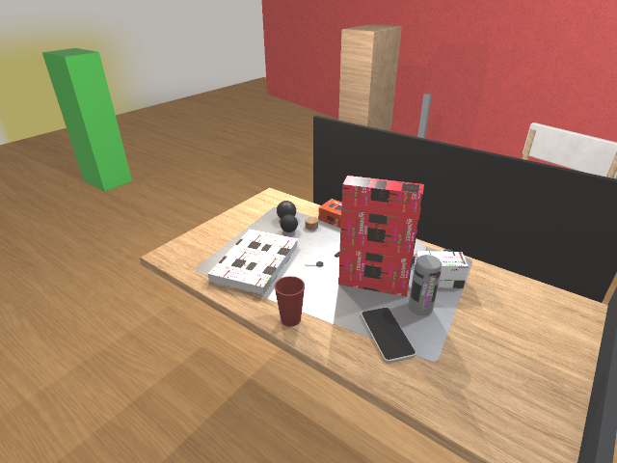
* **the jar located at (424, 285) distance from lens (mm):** 934
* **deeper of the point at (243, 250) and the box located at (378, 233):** point at (243, 250)
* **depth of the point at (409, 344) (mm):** 902
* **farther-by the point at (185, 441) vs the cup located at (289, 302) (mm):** 621
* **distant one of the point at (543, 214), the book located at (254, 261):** point at (543, 214)
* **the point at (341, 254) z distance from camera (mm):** 1035
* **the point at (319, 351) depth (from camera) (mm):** 898
